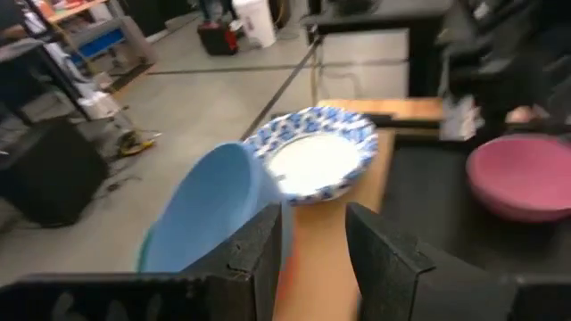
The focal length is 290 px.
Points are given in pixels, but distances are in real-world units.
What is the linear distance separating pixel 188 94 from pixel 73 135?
1308 mm

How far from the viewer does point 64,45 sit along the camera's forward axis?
8.335ft

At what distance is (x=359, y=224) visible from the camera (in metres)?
0.088

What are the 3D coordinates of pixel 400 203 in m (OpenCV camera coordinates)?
(0.198, 0.072, 0.510)

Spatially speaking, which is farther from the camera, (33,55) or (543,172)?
(33,55)

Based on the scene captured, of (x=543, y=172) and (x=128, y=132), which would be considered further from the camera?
(x=128, y=132)

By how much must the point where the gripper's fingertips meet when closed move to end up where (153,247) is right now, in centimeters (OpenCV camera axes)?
(-13.2, 5.7, 15.1)

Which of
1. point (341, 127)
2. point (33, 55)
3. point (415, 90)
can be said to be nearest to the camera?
point (341, 127)

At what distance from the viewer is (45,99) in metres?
3.089

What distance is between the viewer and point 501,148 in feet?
1.547

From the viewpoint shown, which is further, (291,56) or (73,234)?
(291,56)

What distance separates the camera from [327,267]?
0.297 m

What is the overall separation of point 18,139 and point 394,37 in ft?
10.388

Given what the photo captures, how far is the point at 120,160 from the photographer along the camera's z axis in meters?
2.475

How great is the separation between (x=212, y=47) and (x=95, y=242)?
2.749 m

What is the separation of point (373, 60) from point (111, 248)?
8.245 ft

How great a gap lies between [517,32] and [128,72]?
4703 millimetres

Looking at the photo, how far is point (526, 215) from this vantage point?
1.298 feet

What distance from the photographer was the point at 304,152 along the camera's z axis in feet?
1.415

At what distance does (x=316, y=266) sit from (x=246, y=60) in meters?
3.453

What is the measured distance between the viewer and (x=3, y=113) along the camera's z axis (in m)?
2.279

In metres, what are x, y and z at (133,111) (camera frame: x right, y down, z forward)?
(-1.692, -0.562, 3.144)

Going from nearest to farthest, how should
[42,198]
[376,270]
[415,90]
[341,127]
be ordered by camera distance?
1. [376,270]
2. [341,127]
3. [415,90]
4. [42,198]

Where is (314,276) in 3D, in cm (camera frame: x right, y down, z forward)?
(2.7, 11.6, 29.3)

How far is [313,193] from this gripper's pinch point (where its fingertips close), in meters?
0.195

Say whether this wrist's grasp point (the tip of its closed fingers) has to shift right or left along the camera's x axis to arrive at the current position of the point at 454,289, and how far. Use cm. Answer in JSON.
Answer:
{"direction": "right", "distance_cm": 1.7}

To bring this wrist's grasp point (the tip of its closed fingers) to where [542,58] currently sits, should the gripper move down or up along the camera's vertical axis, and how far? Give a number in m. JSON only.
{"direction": "up", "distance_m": 0.110}
